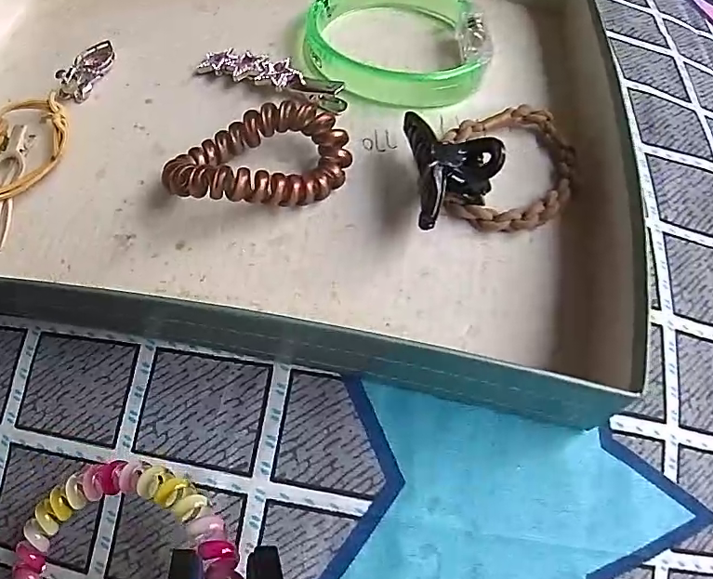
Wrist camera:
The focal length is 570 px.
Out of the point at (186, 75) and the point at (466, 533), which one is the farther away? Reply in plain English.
Comparing how far the point at (186, 75) and the point at (466, 533) are from the camera, the farther is the point at (186, 75).
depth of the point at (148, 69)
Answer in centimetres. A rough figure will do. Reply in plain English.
The z-distance from the camera to the point at (148, 69) is 22 cm.
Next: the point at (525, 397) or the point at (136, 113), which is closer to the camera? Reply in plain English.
Of the point at (525, 397) and the point at (136, 113), nearest the camera position is the point at (525, 397).
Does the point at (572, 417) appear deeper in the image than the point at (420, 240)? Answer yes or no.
no
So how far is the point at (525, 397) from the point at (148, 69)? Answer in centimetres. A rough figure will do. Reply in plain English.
The vector from the point at (525, 397) to the point at (148, 69) has a length of 19 cm.
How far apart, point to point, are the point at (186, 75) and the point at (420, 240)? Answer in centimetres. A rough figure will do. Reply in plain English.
Measured in 3D, the distance from the point at (186, 75) to the point at (420, 240) is 12 cm.
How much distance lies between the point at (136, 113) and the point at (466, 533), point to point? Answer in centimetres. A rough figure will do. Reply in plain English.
As the crow flies, the point at (136, 113) to the point at (466, 533) is 19 cm.
